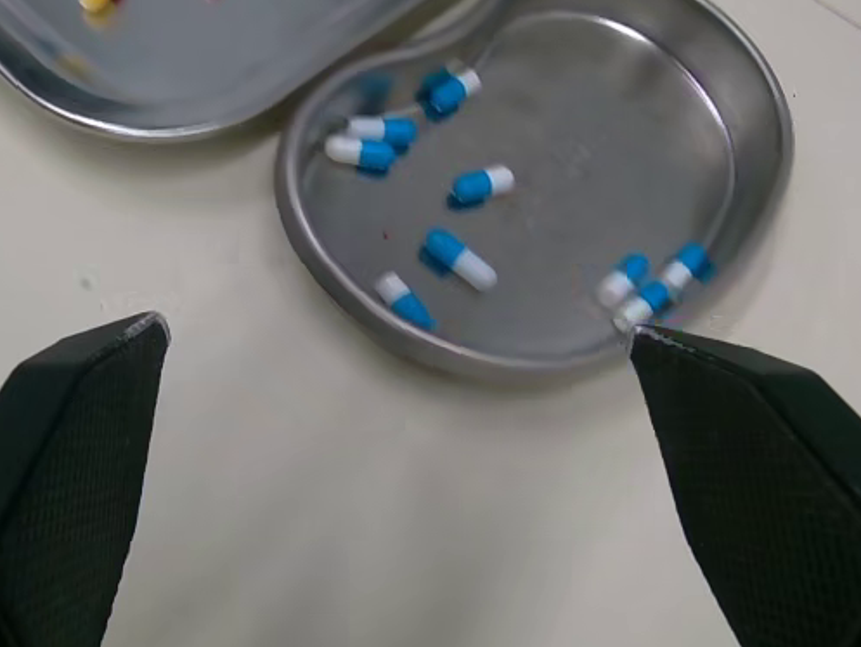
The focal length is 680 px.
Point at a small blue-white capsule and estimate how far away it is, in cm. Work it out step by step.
Location: (444, 247)
Edges: (429, 235), (494, 284)
Size in pixels = sqrt((494 - 429)**2 + (284 - 235)**2) = 81 px
Actual size ~ 2.4 cm
Distance from the camera = focal length * actual size / size in pixels = 680 * 2.4 / 81 = 20.1 cm
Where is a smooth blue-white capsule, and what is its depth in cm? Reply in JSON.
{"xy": [485, 182], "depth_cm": 21.0}
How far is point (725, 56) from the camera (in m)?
0.23
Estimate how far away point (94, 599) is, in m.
0.07
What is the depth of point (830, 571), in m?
0.06
